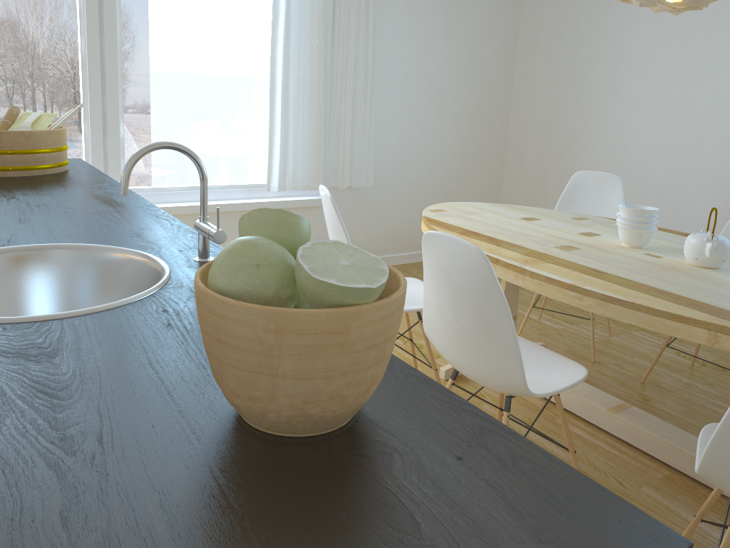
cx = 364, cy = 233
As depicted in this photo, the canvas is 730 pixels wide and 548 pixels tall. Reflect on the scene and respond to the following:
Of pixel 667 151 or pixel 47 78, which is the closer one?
pixel 47 78

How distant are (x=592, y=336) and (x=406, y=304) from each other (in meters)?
1.23

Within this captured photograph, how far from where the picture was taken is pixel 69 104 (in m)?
3.35

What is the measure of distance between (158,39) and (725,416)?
3282 millimetres

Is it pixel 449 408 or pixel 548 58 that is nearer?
pixel 449 408

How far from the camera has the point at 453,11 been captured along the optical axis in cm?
453

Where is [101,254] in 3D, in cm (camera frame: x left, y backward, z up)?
(49, -118, -4)

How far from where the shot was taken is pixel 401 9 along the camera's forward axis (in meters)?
4.27

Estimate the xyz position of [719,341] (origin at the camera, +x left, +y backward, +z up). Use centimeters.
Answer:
(-93, -166, -28)

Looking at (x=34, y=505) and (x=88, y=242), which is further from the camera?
(x=88, y=242)

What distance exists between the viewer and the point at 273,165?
3926mm

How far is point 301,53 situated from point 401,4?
0.89 meters

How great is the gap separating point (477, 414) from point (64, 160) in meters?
1.85

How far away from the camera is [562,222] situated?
9.48ft

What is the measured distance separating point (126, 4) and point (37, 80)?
2.03ft

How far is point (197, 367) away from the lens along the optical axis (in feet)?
2.37

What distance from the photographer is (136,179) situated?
11.9 ft

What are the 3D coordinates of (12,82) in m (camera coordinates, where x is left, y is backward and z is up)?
(1.78, -3.19, 0.77)

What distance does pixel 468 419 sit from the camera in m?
0.64

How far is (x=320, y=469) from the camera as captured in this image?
544 millimetres

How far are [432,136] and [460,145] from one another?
0.29 m

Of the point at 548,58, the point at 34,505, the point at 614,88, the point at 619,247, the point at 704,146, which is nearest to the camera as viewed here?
the point at 34,505

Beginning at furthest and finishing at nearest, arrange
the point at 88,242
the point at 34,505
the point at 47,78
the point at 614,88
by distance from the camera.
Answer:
the point at 614,88 → the point at 47,78 → the point at 88,242 → the point at 34,505
